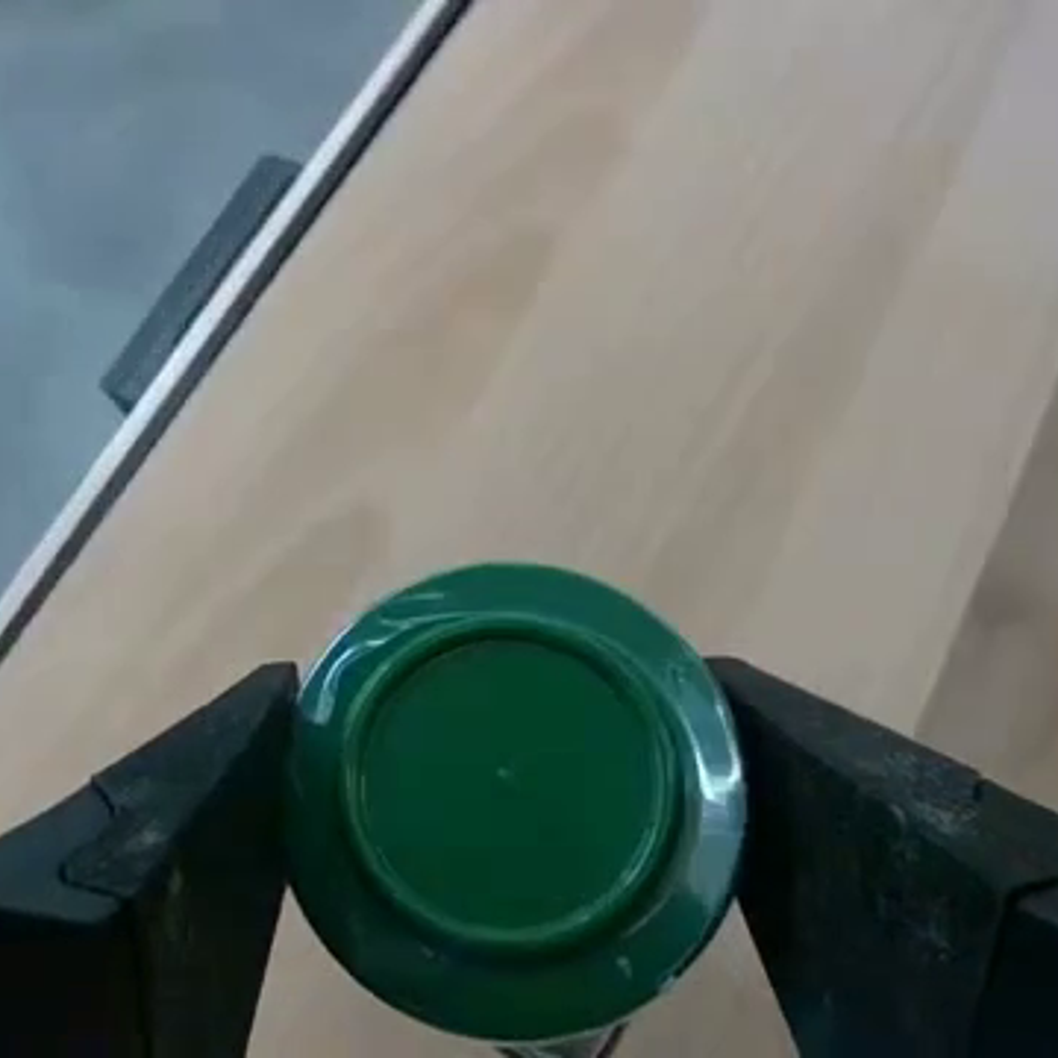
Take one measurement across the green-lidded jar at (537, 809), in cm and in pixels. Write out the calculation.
Physical size: about 4.1 cm
Opposite edges: (291, 764), (739, 846)
Size in the image = sqrt((739 - 291)^2 + (846 - 764)^2) = 455 px
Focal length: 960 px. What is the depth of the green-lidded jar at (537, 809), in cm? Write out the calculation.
Distance = focal length * physical size / size in the image = 960 * 4.1 / 455 = 8.7 cm
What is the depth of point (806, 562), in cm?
22.2
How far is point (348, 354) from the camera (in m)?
0.268
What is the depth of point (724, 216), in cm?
26.6
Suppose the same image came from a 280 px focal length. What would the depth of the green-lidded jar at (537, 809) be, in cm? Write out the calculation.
Distance = focal length * physical size / size in the image = 280 * 4.1 / 455 = 2.5 cm
